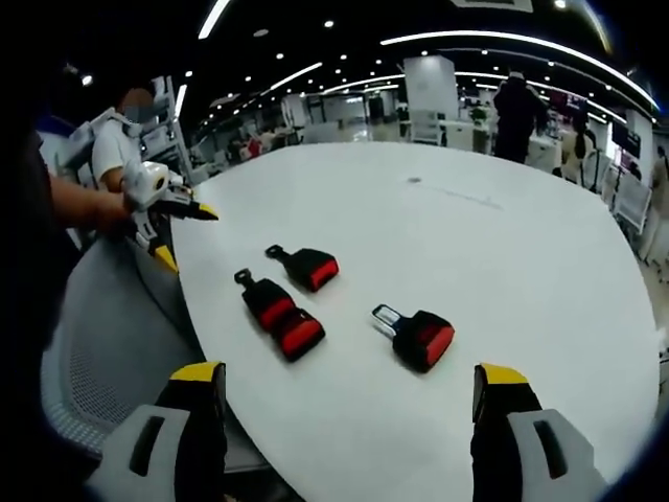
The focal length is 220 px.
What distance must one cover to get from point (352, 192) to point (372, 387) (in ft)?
1.595

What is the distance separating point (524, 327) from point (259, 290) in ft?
1.107

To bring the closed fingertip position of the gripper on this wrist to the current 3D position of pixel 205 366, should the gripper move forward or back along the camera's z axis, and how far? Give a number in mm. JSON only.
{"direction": "back", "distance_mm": 35}

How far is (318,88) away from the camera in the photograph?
15.796 ft

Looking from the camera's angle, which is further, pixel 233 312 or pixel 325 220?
pixel 325 220

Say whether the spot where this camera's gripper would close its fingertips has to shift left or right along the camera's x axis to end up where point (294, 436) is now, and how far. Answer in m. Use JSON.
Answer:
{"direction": "left", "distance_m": 0.047}

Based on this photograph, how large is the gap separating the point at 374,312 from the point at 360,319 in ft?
0.069

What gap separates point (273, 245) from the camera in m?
0.421

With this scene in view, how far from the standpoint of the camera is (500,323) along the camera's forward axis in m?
0.202

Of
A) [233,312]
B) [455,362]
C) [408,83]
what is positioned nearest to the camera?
[455,362]

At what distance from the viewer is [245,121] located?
15.698 feet

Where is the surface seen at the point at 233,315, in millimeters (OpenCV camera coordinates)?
(-155, 81, 286)

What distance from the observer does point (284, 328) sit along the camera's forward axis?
21.8 cm

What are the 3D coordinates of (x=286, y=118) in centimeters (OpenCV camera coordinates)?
(-140.6, -362.4, 478.3)

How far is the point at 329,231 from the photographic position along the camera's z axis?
1.388 ft

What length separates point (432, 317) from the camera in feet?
0.661

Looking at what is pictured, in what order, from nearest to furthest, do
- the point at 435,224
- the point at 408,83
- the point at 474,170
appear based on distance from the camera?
the point at 435,224
the point at 474,170
the point at 408,83

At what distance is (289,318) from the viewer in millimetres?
232

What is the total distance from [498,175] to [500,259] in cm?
49.7

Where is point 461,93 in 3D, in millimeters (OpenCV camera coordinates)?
(2518, -3474, 3169)

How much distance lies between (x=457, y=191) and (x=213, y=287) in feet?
1.909

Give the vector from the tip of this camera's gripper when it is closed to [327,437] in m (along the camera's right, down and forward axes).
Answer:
(-0.016, 0.095, 0.023)

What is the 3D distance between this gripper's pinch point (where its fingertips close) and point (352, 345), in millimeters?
105

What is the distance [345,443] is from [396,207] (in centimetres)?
43.2

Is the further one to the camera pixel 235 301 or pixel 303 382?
pixel 235 301

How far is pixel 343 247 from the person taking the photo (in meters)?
0.373

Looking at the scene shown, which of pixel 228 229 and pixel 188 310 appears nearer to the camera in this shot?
pixel 188 310
